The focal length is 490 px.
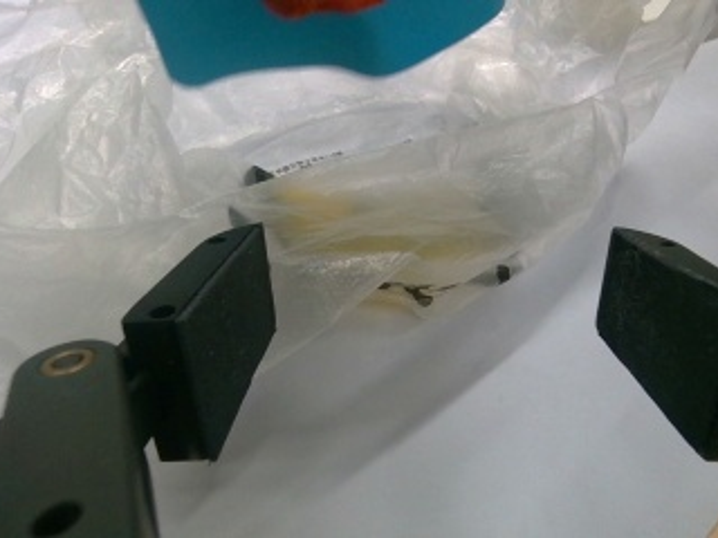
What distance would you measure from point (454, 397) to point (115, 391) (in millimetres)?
128

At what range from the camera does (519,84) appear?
0.309 m

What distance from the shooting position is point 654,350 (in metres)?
0.087

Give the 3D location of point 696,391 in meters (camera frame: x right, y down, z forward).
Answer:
(0.057, 0.021, 0.076)

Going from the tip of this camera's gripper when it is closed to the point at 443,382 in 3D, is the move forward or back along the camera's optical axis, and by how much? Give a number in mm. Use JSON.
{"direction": "forward", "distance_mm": 68}

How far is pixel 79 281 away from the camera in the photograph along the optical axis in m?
0.186

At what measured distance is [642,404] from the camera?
0.565 feet

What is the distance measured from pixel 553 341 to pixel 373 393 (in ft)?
0.246

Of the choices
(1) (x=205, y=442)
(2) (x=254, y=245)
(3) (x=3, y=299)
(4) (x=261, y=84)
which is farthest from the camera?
(4) (x=261, y=84)

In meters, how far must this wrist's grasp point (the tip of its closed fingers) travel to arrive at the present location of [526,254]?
0.124

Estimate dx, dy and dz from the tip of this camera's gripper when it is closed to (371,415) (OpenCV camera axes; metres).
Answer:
(-0.010, 0.055, 0.060)

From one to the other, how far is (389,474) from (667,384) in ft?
0.314

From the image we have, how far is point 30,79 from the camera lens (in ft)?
0.914

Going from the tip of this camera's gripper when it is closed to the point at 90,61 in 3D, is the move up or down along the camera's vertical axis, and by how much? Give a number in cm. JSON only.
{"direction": "up", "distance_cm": 11.3}

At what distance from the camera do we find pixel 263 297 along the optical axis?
103mm

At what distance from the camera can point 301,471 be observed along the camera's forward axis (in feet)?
0.507

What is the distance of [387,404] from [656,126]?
0.255 meters

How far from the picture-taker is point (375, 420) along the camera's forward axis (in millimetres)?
166

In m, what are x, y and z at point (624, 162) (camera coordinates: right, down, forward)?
(0.151, -0.061, 0.263)

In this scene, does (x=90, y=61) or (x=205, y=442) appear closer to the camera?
(x=205, y=442)

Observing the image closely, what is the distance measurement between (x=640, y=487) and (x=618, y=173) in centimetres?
17.0

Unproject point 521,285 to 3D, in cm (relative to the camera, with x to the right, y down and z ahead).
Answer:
(7.0, 0.7, 20.4)

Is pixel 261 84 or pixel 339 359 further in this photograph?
pixel 261 84

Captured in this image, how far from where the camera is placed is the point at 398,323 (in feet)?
0.624

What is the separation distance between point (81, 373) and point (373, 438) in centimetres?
11.0

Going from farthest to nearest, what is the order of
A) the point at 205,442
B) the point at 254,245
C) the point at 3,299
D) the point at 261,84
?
1. the point at 261,84
2. the point at 3,299
3. the point at 254,245
4. the point at 205,442

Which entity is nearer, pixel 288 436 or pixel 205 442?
pixel 205 442
